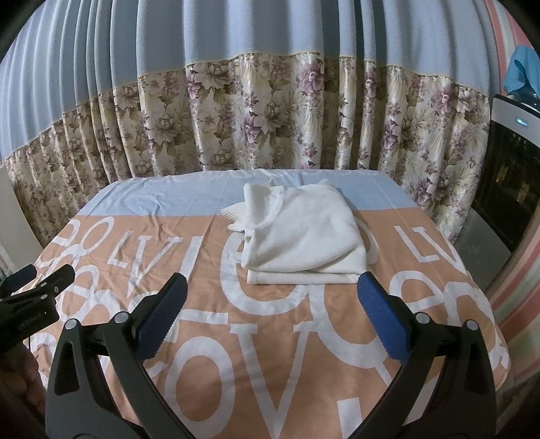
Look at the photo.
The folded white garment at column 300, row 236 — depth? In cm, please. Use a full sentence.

The z-distance from the camera to the folded white garment at column 300, row 236 is 32.0 centimeters.

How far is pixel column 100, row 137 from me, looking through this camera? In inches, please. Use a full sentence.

From where the picture was taken, pixel column 100, row 137 is about 27.7 inches away.

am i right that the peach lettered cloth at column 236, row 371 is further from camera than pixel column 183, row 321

no

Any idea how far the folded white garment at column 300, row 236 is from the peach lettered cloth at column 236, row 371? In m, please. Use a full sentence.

The estimated distance from the peach lettered cloth at column 236, row 371 to the folded white garment at column 300, row 236 is 0.215 meters.

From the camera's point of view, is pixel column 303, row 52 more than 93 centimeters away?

no

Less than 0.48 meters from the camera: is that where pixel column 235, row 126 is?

no

